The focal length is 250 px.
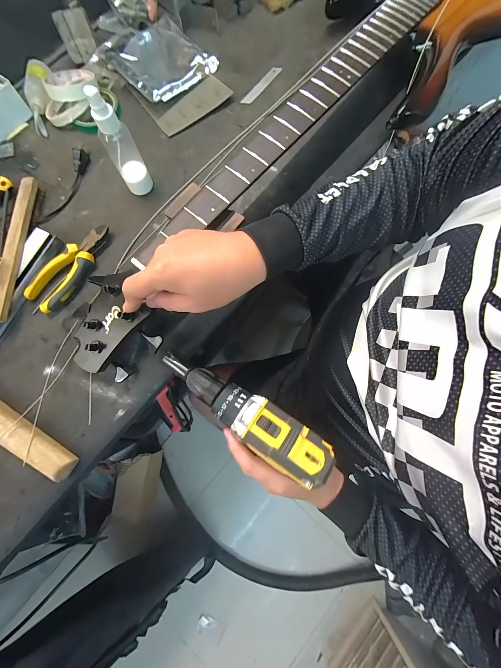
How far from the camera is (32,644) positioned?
0.428 meters

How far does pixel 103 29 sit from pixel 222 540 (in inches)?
57.51

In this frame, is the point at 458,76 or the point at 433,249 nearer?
the point at 433,249

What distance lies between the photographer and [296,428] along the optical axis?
11.25 inches

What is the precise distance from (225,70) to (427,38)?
337 millimetres

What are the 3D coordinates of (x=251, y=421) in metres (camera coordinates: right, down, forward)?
(0.001, 0.099, 0.284)

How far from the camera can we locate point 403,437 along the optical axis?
237 mm

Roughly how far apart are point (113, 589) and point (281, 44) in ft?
3.882

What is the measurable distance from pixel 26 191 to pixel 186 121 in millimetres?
285

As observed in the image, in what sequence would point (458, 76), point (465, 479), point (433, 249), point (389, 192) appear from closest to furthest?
point (465, 479) → point (433, 249) → point (389, 192) → point (458, 76)

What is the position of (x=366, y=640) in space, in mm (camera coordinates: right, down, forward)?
(379, 1000, 826)

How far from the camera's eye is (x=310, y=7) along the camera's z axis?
495 millimetres

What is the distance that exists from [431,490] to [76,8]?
83.0 centimetres

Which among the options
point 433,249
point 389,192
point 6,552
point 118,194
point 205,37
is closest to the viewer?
point 433,249

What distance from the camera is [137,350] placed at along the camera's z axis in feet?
1.185

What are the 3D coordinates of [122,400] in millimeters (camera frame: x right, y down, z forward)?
(-176, 92, 350)

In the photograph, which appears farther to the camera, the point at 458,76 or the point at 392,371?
the point at 458,76

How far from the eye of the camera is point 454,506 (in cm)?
19.2

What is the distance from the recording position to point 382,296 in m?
0.331

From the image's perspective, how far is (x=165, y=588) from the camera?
696 mm

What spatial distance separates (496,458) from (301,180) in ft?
1.409

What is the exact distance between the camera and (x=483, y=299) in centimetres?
18.8

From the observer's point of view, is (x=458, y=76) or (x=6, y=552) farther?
(x=458, y=76)
